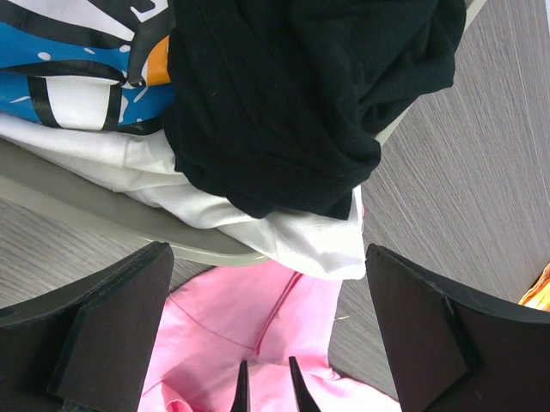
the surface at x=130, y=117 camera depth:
14.5cm
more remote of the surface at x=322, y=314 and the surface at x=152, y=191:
The surface at x=322, y=314
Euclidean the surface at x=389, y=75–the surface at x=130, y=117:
12.6cm
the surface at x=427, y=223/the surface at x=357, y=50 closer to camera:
The surface at x=357, y=50
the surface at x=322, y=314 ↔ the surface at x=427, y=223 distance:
14.1cm
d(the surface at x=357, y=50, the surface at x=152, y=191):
12.1cm
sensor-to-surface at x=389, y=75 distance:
17.0cm
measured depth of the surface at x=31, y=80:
12.1cm
